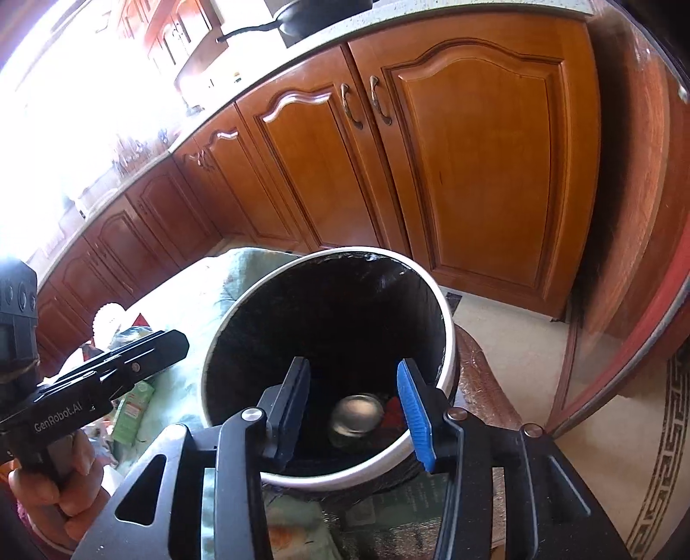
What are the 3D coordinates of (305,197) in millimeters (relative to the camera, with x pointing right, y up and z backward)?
(-148, 317, -814)

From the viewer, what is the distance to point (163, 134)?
1.26 m

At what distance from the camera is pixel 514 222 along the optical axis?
465 millimetres

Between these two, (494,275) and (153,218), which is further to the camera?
(153,218)

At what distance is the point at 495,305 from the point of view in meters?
0.69

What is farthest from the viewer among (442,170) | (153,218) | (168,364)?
(153,218)

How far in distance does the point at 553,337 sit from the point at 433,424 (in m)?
0.72

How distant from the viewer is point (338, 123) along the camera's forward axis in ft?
1.71

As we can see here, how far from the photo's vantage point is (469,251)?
604 millimetres

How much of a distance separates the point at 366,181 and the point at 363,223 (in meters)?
0.15

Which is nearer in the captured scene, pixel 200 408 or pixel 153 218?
pixel 200 408

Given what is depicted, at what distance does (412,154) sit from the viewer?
495mm

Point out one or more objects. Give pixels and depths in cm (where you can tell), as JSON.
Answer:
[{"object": "patterned rug", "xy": [664, 452]}, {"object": "red snack wrapper", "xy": [393, 414], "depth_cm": 23.8}]

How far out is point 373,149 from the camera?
53.4 cm

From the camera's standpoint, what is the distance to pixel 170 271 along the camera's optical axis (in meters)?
1.37

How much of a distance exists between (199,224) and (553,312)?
178.5 centimetres

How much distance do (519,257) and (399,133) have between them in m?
0.38

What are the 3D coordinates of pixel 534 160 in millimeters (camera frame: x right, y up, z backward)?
(325, 238, -341)
